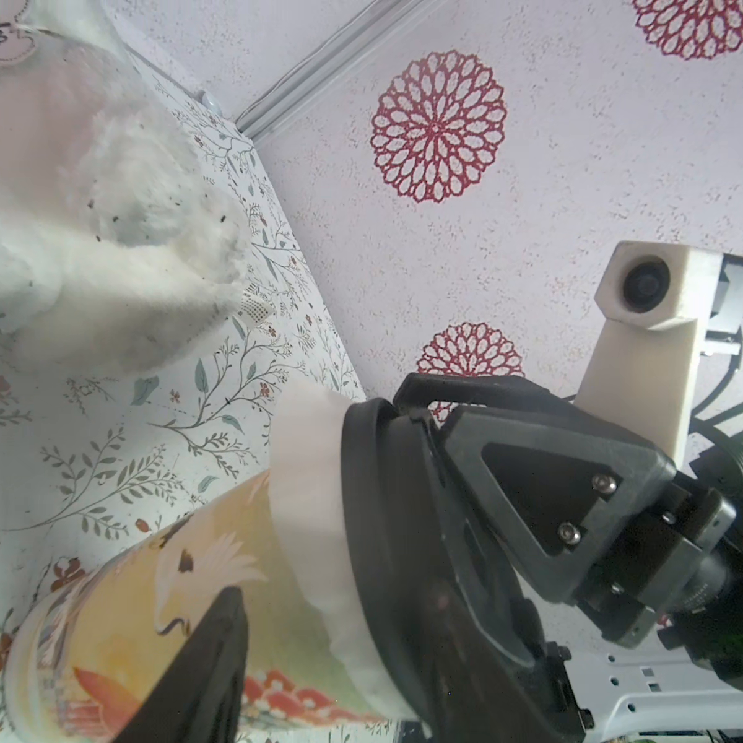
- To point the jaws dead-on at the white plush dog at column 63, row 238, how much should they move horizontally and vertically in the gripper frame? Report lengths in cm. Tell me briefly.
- Go 11.4cm to the left and 5.5cm up.
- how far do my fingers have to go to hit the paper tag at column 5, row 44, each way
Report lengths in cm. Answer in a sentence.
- The end effector reaches the paper tag at column 5, row 44 with its fingertips after moving 15.1cm to the left, 12.6cm up and 16.7cm forward.
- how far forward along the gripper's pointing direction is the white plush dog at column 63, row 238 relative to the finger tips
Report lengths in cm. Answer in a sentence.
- In the pointing direction, the distance still to close between the jaws and the white plush dog at column 63, row 238 is 11.3cm.
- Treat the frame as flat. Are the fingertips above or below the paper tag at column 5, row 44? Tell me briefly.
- In the frame, the fingertips are below the paper tag at column 5, row 44.
